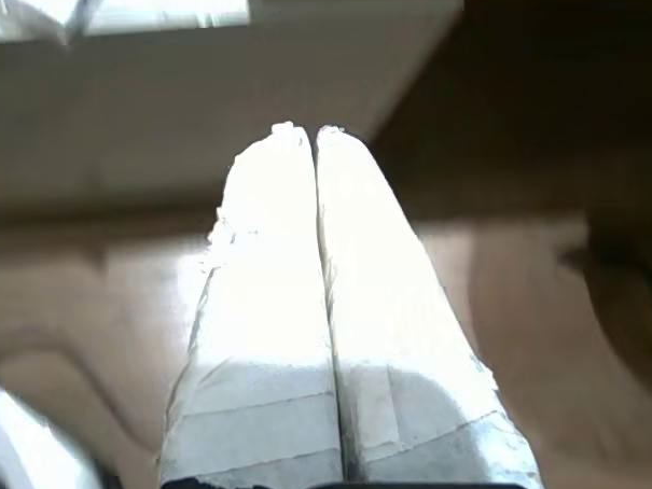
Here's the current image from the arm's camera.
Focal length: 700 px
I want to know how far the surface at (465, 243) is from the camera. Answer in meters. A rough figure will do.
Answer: 1.12
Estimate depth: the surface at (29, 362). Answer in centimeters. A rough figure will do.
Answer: 98
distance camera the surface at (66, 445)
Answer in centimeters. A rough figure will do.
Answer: 75
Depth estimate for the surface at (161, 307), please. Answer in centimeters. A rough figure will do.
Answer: 102
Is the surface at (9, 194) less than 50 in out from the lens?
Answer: yes
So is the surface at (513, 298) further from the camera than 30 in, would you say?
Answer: yes
